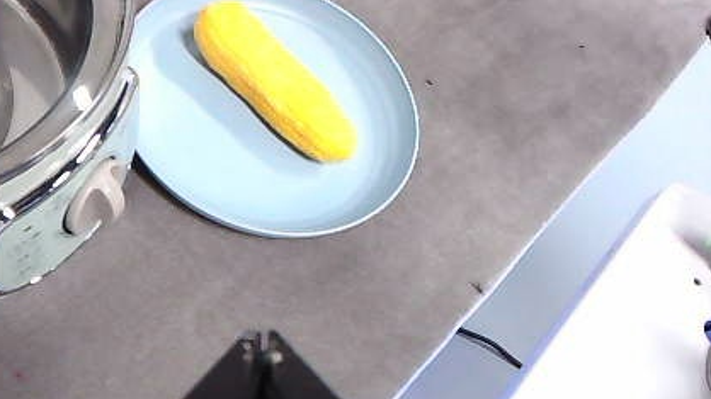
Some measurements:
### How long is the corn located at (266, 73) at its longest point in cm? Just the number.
13.4

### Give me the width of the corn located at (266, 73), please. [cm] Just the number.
4.3

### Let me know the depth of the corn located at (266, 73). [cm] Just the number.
48.8

